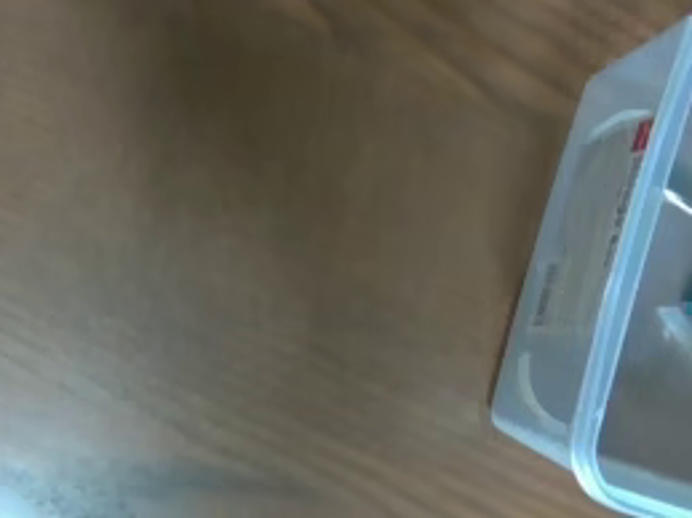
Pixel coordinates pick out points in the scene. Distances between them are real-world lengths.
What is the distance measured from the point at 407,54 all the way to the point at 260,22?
0.065 m

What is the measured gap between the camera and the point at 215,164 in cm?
35.7

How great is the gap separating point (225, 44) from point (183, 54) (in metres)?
0.019

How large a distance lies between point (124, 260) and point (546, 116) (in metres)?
0.194

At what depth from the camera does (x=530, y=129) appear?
0.394 m

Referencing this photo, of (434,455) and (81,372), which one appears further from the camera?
(434,455)

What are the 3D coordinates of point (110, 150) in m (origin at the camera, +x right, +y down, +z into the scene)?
(-0.096, -0.044, 0.346)

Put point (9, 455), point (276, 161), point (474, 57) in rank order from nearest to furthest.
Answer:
1. point (9, 455)
2. point (276, 161)
3. point (474, 57)

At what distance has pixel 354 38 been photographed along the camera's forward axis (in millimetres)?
375

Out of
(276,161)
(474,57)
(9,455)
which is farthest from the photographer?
(474,57)

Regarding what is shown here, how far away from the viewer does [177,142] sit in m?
0.353

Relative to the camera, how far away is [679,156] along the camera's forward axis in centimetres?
41.0

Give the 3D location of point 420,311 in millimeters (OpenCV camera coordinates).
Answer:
(30, 22, 377)

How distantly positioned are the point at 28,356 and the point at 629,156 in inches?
9.42

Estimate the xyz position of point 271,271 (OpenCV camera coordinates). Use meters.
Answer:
(-0.032, 0.005, 0.361)

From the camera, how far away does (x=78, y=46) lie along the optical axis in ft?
1.131

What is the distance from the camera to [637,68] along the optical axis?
35.3 cm

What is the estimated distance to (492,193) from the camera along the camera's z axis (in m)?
0.388

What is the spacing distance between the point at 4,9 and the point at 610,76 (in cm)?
25.4

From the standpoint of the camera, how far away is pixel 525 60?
39.5cm

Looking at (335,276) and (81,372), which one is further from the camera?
(335,276)

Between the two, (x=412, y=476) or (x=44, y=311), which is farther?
(x=412, y=476)

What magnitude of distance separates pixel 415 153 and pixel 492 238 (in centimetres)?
5.0
